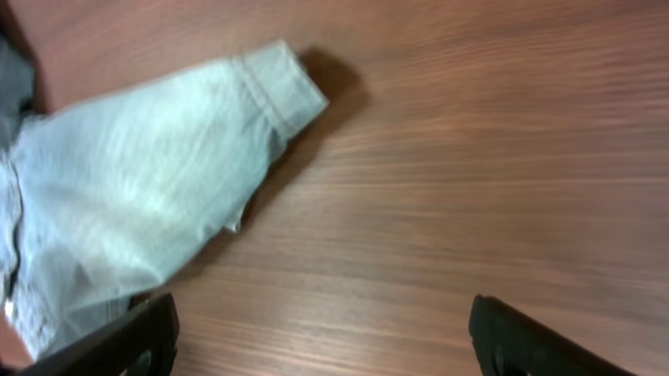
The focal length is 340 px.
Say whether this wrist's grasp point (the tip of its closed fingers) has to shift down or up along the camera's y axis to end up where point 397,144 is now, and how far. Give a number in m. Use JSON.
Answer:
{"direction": "up", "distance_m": 0.060}

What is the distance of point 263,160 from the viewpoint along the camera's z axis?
8.76 inches

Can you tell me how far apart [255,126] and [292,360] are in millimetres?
175

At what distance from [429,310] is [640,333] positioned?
9.9 cm

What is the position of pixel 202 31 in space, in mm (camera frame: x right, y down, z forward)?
(-96, -116, 252)

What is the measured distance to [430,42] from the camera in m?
0.18

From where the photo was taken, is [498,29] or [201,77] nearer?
[498,29]

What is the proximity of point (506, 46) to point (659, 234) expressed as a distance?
112mm

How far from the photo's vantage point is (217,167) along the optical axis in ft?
0.73

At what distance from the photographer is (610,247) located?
162mm

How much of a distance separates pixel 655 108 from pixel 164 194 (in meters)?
0.28

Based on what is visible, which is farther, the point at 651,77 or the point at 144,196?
the point at 144,196

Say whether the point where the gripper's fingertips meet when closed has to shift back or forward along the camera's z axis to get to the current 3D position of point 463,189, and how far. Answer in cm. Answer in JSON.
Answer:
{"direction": "forward", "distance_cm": 9.2}

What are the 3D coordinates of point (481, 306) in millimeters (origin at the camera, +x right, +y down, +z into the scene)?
(40, 32, 90)

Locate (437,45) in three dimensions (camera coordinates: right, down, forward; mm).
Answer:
(58, -77, 183)

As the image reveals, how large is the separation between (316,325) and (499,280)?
0.13 m

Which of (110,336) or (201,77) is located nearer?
(110,336)

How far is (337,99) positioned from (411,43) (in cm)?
5.4

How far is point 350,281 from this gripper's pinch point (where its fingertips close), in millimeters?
133

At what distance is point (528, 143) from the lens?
0.17m

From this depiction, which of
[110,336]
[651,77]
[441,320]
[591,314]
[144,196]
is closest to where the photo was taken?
[110,336]

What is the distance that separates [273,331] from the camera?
258mm

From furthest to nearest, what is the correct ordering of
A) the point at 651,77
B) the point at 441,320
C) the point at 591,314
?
the point at 441,320, the point at 591,314, the point at 651,77

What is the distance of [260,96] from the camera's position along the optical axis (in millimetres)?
207

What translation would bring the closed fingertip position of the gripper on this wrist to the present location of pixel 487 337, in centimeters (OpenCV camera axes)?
(4.0, 0.4, -0.8)

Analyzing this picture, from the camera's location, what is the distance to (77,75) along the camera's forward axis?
0.32 metres

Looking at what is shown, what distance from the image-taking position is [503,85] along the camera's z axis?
17.2cm
